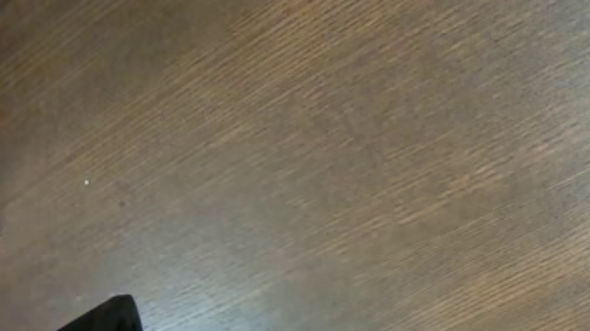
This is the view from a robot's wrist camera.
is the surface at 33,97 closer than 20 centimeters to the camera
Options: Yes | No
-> No
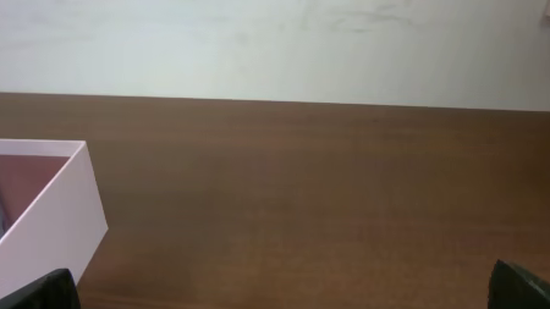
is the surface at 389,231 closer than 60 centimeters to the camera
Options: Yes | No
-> Yes
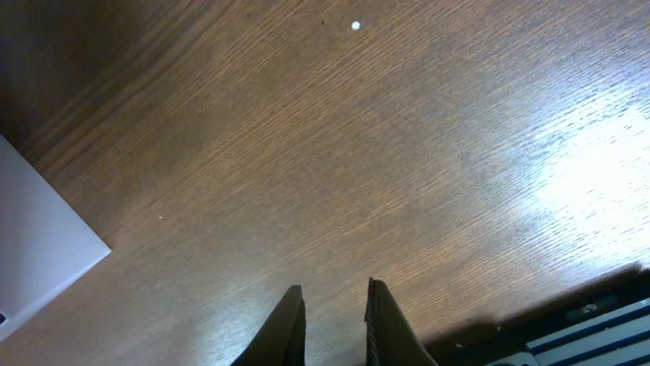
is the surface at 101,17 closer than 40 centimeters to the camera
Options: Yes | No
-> Yes
